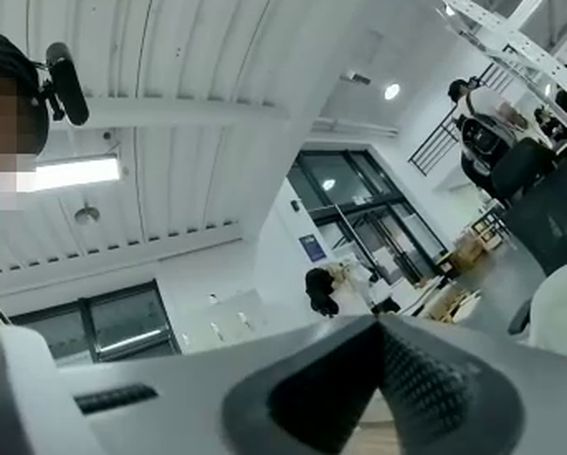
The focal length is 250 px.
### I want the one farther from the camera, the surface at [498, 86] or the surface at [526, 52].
The surface at [498, 86]

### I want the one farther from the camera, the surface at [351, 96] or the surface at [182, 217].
The surface at [351, 96]

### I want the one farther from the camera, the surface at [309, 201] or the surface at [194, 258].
The surface at [309, 201]

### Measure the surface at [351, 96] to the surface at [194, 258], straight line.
Roughly 15.9 ft

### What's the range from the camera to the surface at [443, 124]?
Roughly 17.8 ft

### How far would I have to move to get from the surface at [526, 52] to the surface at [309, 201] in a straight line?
Roughly 15.0 ft

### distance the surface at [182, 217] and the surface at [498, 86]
Roughly 22.9 ft

